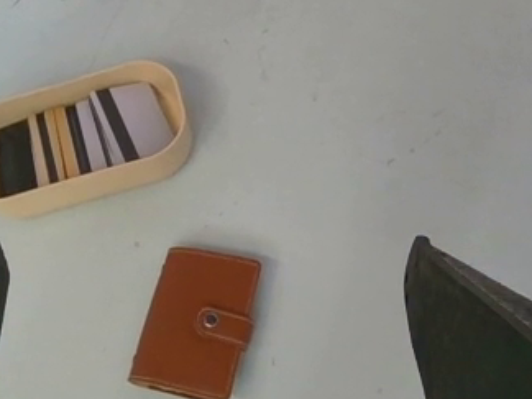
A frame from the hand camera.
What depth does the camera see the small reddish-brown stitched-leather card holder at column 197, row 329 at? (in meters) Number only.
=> 0.501
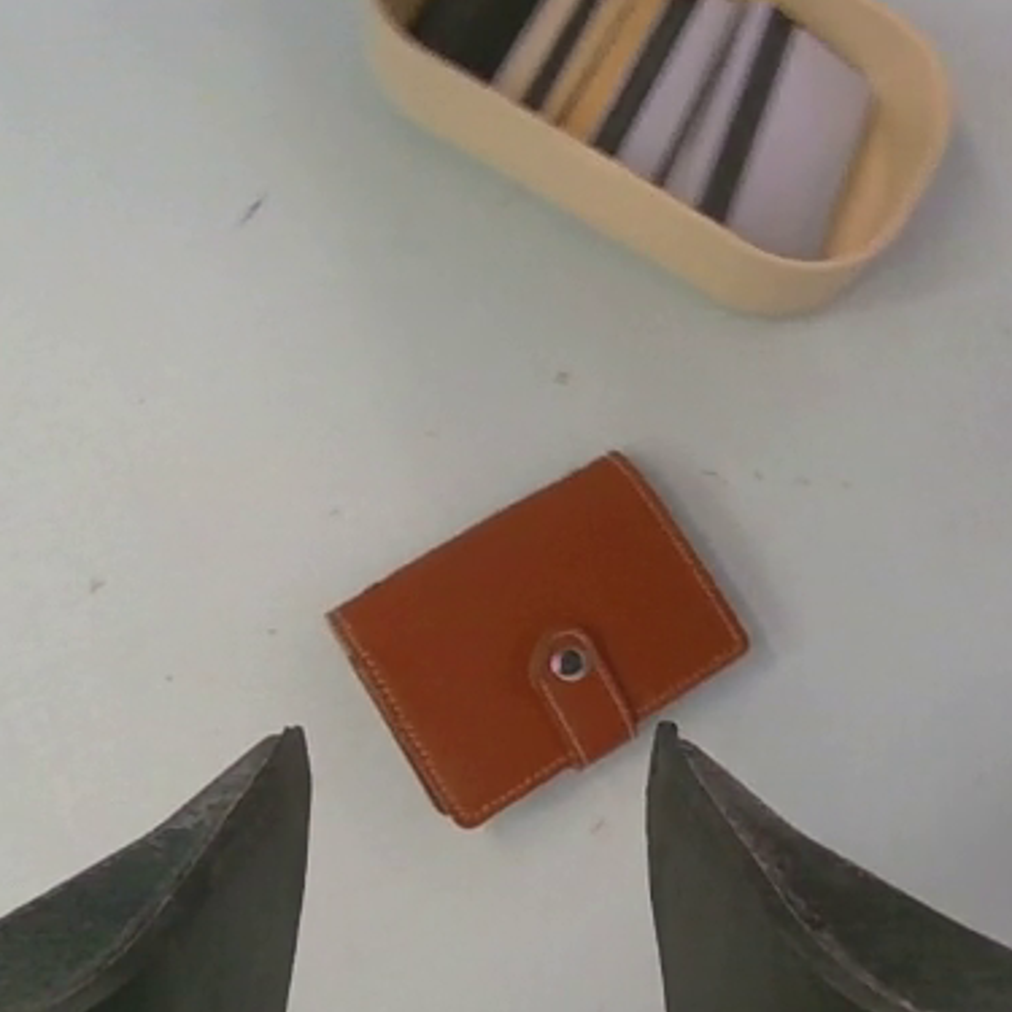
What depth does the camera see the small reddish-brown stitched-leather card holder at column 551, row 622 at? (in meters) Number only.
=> 0.342
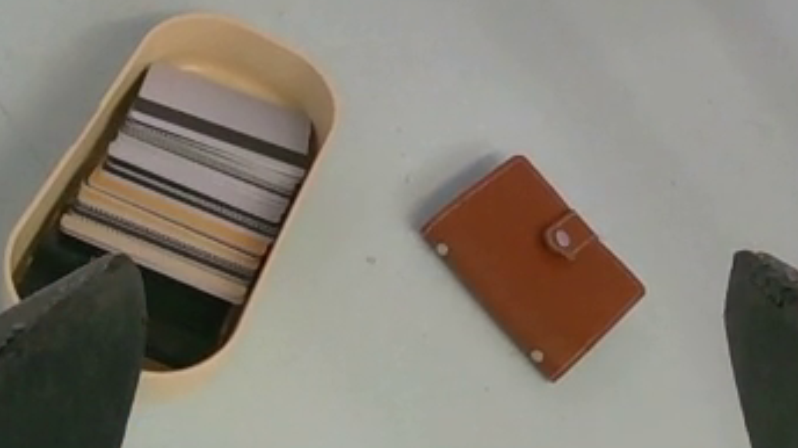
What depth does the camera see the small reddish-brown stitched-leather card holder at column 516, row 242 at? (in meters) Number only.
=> 0.526
